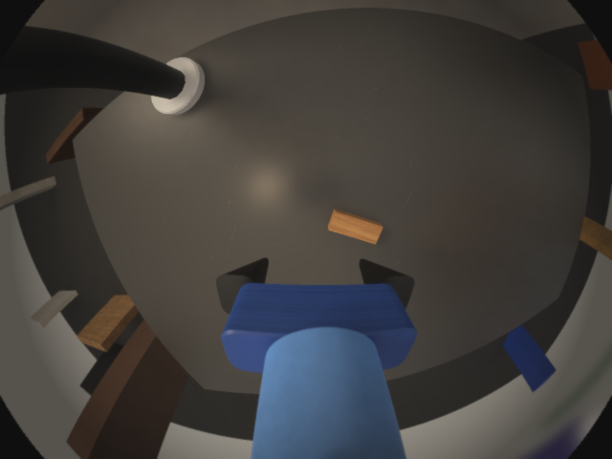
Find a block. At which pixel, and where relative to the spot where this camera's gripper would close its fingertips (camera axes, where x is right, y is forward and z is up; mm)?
(355, 226), offset (62, 107, 34)

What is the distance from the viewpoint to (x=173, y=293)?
0.378m

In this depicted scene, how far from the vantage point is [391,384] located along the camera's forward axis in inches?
64.62

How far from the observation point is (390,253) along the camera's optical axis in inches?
13.03

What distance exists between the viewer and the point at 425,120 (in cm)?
25.2

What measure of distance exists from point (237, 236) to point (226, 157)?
0.122 meters

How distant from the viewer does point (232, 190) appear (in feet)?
0.980

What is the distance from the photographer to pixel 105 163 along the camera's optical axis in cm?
27.7

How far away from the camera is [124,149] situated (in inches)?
10.62

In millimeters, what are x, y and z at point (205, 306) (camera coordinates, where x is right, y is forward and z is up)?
(-204, 386, -155)

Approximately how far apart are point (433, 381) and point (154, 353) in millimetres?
2611

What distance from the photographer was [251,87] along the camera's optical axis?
24.3cm

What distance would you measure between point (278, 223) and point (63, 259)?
2.738m

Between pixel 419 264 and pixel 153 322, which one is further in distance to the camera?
pixel 153 322

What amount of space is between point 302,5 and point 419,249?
620 millimetres

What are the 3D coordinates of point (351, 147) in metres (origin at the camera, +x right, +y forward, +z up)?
(0.061, 0.273, 0.110)

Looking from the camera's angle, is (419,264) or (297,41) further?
(419,264)

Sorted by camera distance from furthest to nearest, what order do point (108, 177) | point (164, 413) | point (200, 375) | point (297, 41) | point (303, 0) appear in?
point (164, 413)
point (200, 375)
point (303, 0)
point (108, 177)
point (297, 41)
